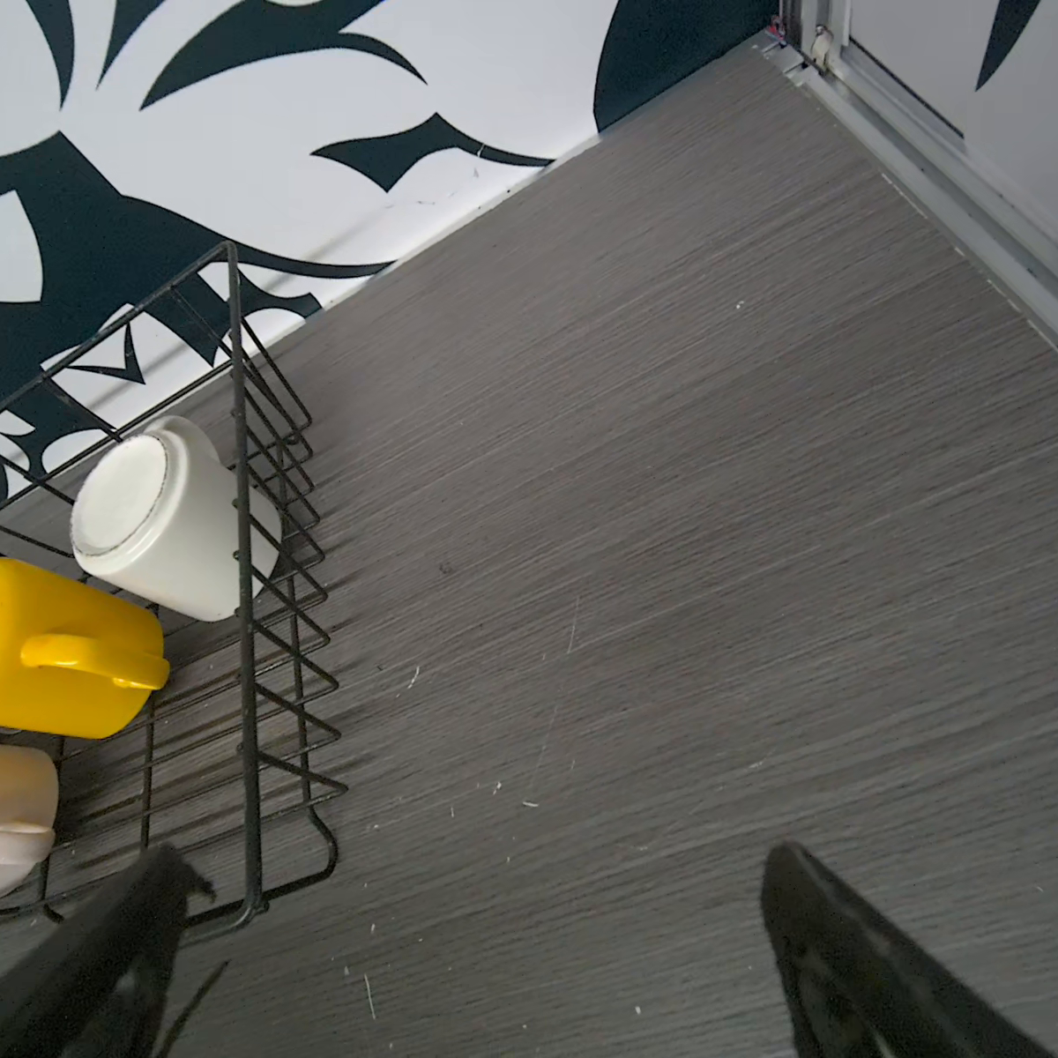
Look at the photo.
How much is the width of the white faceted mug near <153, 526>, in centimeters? It measures about 8.7 centimeters.
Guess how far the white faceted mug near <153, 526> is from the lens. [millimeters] The depth is 300 millimeters.
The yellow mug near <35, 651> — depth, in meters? It's 0.297 meters away.
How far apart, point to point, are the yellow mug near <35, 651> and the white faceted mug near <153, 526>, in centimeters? Roughly 8.2 centimeters.
